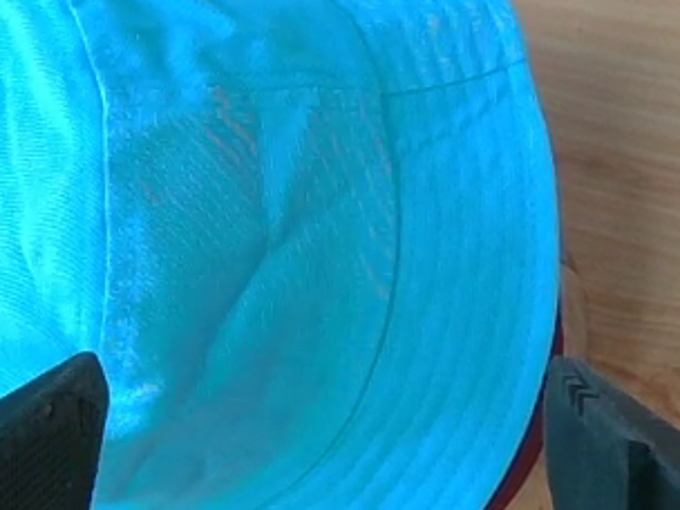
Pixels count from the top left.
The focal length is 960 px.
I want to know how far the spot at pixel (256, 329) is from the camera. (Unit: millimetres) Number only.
240
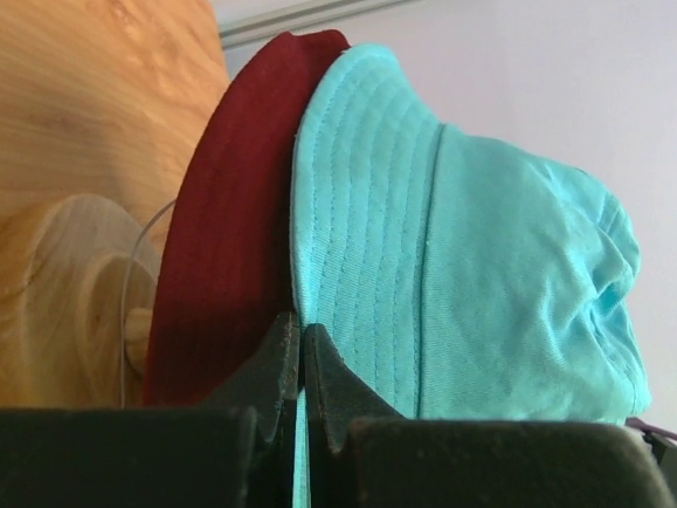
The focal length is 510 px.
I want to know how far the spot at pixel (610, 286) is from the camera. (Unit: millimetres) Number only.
195
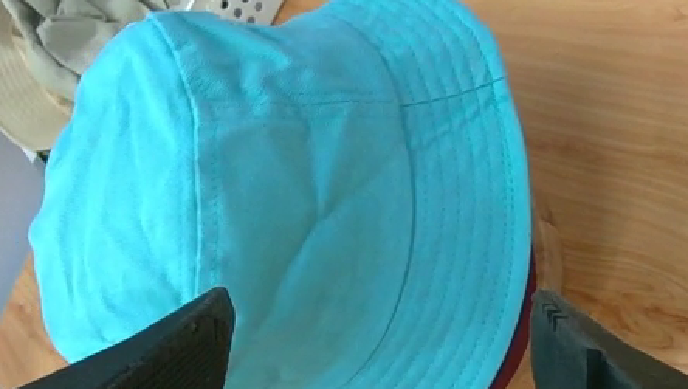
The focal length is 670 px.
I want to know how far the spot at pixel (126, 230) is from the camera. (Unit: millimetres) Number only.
232
